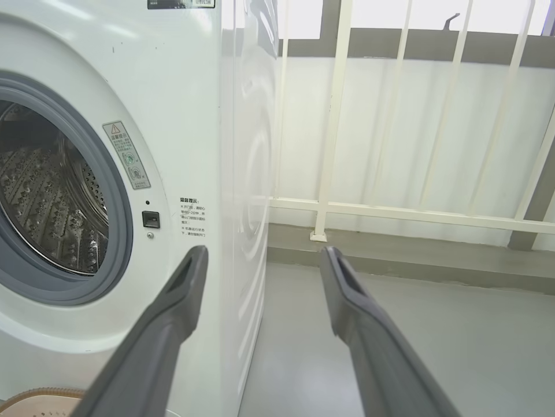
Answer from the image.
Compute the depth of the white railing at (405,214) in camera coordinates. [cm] 112
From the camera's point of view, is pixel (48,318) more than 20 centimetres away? yes
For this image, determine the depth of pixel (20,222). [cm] 48
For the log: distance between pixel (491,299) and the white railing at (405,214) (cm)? 39
